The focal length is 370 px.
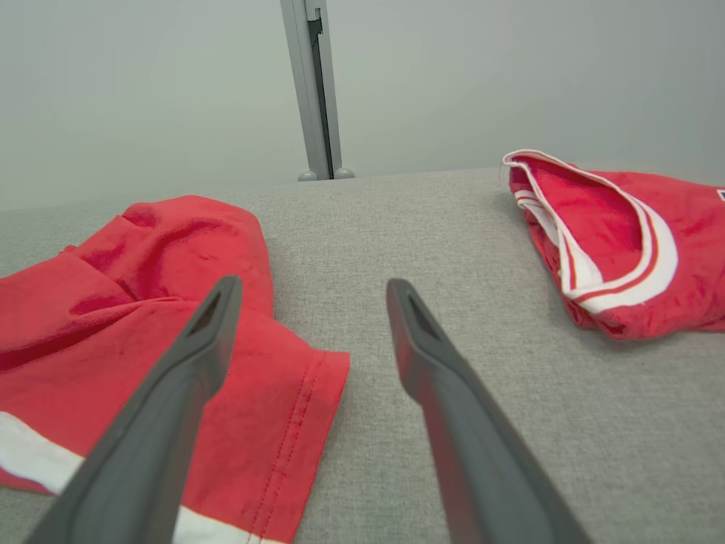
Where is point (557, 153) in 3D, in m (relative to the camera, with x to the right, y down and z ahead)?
(0.330, -0.202, 0.664)

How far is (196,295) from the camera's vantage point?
0.616 ft

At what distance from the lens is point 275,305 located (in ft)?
0.81

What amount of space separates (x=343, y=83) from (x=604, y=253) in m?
0.50

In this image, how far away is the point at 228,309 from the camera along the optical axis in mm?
90

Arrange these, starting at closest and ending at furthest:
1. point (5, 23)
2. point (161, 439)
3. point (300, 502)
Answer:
point (161, 439), point (300, 502), point (5, 23)

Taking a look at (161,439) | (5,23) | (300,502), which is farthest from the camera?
(5,23)

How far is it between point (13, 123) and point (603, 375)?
1012 millimetres

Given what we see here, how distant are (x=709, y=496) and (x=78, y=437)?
27.4 cm

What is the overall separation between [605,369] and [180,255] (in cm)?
23.6

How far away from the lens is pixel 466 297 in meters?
0.24

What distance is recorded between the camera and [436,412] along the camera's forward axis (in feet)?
0.25

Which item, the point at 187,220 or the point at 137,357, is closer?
the point at 137,357

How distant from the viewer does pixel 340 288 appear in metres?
0.26

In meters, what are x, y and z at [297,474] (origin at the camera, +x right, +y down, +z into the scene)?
(-0.028, 0.088, 0.158)

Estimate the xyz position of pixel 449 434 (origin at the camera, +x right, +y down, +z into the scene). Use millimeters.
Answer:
(16, 30, 70)

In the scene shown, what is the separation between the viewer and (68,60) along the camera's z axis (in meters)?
0.58

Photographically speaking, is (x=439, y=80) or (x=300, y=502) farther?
(x=439, y=80)

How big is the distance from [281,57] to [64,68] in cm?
40.2

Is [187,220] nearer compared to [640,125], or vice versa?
[187,220]

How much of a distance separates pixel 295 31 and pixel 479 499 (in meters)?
0.66

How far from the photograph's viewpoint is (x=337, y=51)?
1.875 ft

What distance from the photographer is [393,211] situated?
1.108 feet
